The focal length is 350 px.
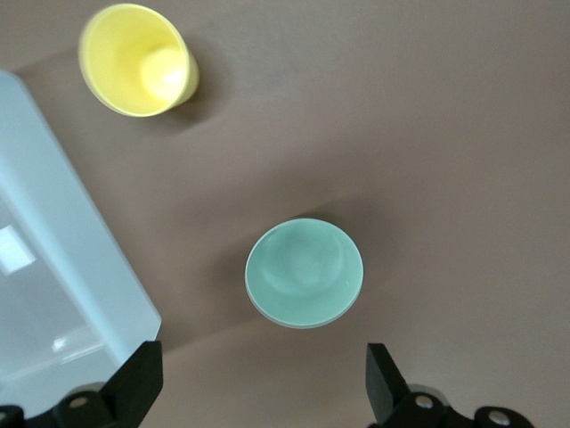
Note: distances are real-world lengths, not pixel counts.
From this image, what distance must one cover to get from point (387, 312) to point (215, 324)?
209mm

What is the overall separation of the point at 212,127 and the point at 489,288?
370mm

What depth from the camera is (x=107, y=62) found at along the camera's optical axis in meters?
0.280

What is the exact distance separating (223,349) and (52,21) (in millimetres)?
386

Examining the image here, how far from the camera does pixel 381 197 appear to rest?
1.228 ft

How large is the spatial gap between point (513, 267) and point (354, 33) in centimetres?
32.1

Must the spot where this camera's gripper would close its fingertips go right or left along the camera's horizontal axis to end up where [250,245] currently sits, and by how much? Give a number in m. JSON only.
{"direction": "left", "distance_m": 0.031}

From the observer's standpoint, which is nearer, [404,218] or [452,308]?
[404,218]

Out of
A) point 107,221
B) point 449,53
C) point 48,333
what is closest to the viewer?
point 449,53

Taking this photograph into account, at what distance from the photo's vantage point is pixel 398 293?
16.18 inches

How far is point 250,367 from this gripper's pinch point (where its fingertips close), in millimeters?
303

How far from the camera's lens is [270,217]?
1.237ft

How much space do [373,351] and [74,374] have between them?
0.402 metres

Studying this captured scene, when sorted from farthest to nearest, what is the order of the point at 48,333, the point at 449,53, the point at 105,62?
the point at 48,333 > the point at 449,53 > the point at 105,62

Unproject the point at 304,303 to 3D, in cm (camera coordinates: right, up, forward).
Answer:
(1.9, -10.0, 40.3)

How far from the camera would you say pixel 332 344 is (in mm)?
430

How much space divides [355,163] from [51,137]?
0.307 m

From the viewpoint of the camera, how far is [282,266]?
0.397 metres

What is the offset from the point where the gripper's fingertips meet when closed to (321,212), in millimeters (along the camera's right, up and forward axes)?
(47, 68, 213)

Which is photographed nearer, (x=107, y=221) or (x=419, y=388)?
(x=107, y=221)

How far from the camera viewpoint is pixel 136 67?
314mm

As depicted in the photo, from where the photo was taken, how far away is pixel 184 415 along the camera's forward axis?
456 millimetres

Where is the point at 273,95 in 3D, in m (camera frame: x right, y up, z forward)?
(-0.014, 0.120, 0.339)

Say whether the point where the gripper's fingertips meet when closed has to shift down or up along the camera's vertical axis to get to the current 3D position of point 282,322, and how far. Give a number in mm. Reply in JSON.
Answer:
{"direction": "down", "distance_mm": 52}

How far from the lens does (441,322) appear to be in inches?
16.74

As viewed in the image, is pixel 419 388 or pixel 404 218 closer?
pixel 404 218

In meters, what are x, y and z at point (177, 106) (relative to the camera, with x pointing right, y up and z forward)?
(-0.109, 0.110, 0.339)
